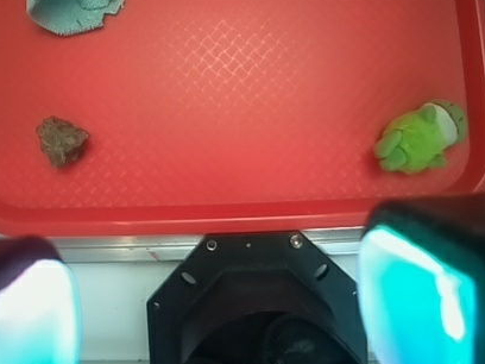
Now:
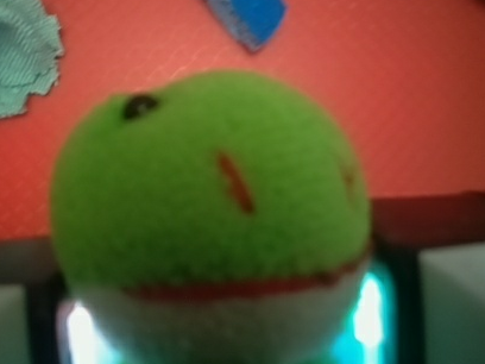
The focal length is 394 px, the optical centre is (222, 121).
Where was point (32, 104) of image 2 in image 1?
[107, 21]
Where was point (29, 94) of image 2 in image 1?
[104, 14]
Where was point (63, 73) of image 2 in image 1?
out of view
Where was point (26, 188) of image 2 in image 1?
[106, 77]
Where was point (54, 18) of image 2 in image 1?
out of view
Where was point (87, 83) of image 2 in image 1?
[143, 6]
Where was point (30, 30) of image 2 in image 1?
out of view
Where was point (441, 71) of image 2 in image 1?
out of view
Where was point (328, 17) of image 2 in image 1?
out of view
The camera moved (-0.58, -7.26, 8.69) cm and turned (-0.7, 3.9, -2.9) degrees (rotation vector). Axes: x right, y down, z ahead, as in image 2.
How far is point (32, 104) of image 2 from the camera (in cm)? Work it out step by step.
In image 1: (107, 21)
Lens distortion: small
With the camera's turn undone = (107, 21) rotated by (0.7, -3.9, 2.9) degrees = (82, 7)
Parallax in y = 7 - 104 = -97 px
Pixels from centre = 7 - 121 = -114 px
Depth = (focal length · move down - pixels from centre · move ahead) / parallax = (394 · (-7.26) - (-114) · 8.69) / (-97) = (-2860.44 - (-990.66)) / (-97) = -1869.78 / (-97) = 19.3 cm
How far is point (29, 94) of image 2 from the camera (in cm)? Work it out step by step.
In image 1: (104, 14)
Lens distortion: small
With the camera's turn undone = (104, 14) rotated by (0.7, -3.9, 2.9) degrees = (80, 0)
Parallax in y = 0 - 94 = -94 px
Pixels from centre = 0 - 121 = -121 px
Depth = (focal length · move down - pixels from centre · move ahead) / parallax = (394 · (-7.26) - (-121) · 8.69) / (-94) = (-2860.44 - (-1051.49)) / (-94) = -1808.95 / (-94) = 19.2 cm
